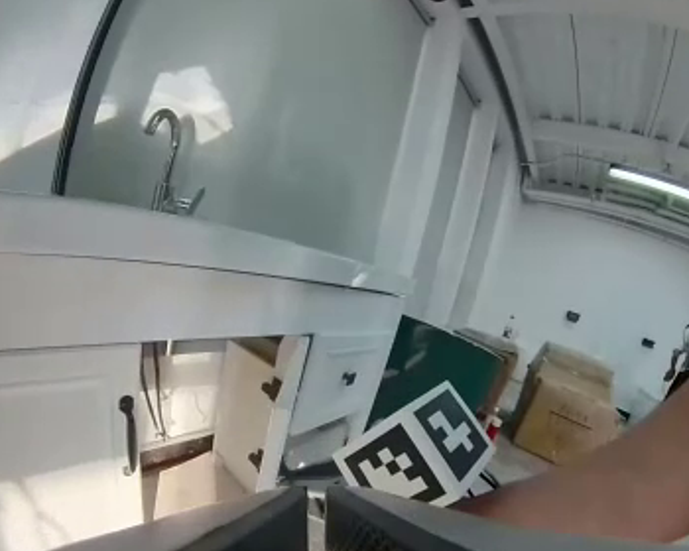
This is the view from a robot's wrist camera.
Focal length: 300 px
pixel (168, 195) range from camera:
62.5 cm
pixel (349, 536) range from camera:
7.6 cm
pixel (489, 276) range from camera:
366.2 cm
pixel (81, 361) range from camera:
21.7 cm
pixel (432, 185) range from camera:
187.8 cm
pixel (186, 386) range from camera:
74.9 cm
